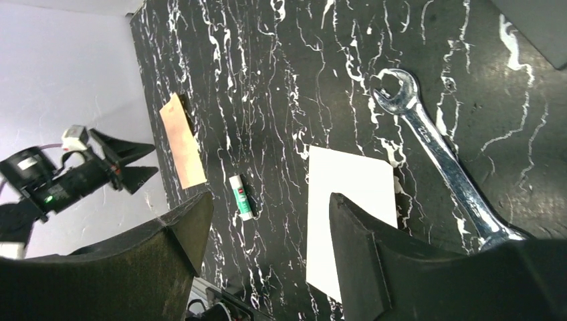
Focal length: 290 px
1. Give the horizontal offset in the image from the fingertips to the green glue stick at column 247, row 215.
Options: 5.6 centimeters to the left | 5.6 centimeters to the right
5.6 centimeters to the left
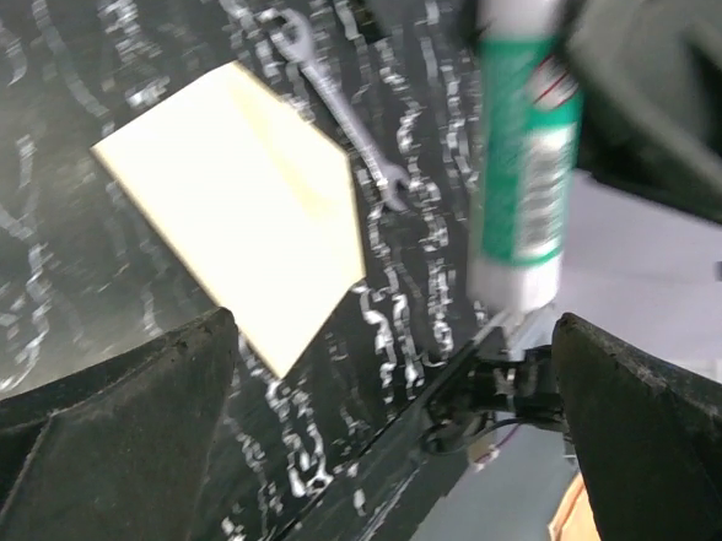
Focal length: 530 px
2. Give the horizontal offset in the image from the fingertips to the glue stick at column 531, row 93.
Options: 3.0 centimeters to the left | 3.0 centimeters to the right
3.0 centimeters to the right
